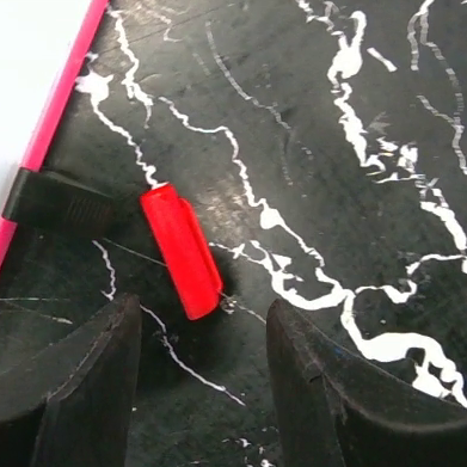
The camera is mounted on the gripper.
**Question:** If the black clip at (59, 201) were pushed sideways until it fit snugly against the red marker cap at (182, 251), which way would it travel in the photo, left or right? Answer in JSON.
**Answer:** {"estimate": "right"}

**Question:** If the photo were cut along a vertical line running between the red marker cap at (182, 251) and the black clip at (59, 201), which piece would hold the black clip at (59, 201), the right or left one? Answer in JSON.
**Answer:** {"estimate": "left"}

